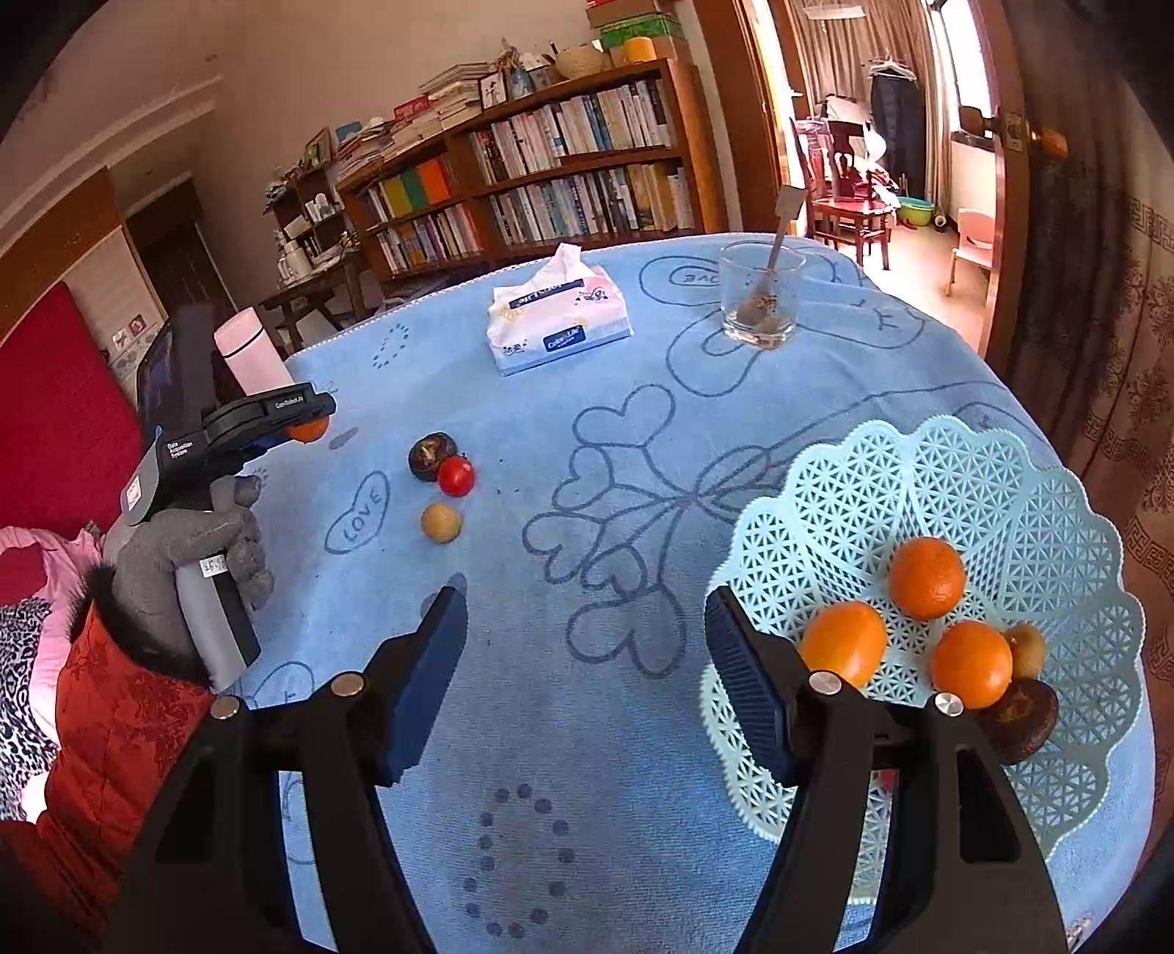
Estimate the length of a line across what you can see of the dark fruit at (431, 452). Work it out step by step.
Real span ≈ 3.9 cm
Endpoints: (414, 475), (447, 434)
Span in pixels = √((447 − 414)² + (475 − 434)²) = 53 px
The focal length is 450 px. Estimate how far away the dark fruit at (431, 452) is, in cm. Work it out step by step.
Depth = focal length × real span / span in pixels = 450 × 3.9 / 53 = 33.1 cm
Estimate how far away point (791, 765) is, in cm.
5.9
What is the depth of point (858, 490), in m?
0.192
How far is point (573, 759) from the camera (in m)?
0.174
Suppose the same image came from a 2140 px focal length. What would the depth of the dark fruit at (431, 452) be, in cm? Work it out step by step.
Depth = focal length × real span / span in pixels = 2140 × 3.9 / 53 = 157.5 cm
